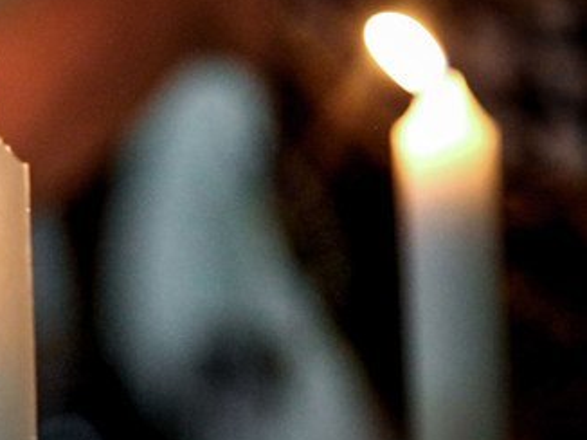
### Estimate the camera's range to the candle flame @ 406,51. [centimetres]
It's about 44.7 cm away.

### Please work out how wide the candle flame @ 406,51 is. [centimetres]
Just about 1.2 cm.

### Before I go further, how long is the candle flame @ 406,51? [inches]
That's around 0.8 in.

